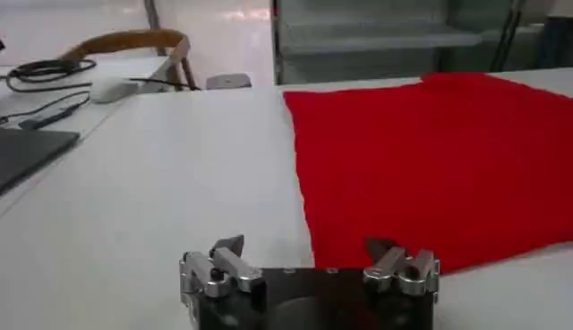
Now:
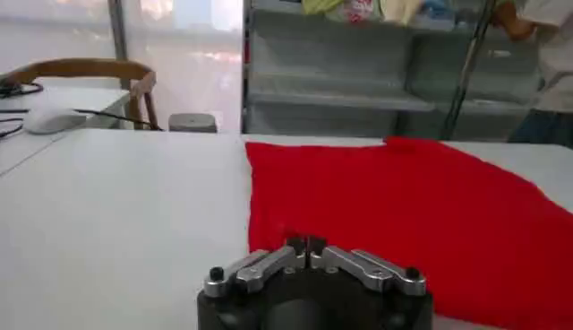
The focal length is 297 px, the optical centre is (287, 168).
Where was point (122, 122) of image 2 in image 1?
[166, 87]
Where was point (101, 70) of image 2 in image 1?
[140, 41]
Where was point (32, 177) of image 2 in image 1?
[108, 138]
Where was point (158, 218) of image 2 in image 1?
[216, 163]
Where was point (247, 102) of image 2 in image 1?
[279, 55]
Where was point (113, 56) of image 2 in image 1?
[147, 26]
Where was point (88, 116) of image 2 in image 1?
[139, 83]
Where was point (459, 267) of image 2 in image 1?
[499, 188]
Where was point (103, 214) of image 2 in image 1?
[170, 163]
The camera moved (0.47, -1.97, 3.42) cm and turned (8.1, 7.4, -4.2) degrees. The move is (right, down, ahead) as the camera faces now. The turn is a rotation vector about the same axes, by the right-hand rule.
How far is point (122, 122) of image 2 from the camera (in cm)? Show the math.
Match in image 1: (166, 87)
Lens distortion: small
Corrected for the turn = (166, 87) rotated by (-8.1, -7.4, 4.2) degrees = (128, 117)
Shift in x = 128 - 122 = 6 px, too small to triangulate
Estimated depth ~ 80.0 cm
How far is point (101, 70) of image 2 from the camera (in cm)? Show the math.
Match in image 1: (140, 41)
Lens distortion: small
Corrected for the turn = (140, 41) rotated by (-8.1, -7.4, 4.2) degrees = (107, 69)
Shift in x = 107 - 101 = 6 px, too small to triangulate
Estimated depth ~ 151.1 cm
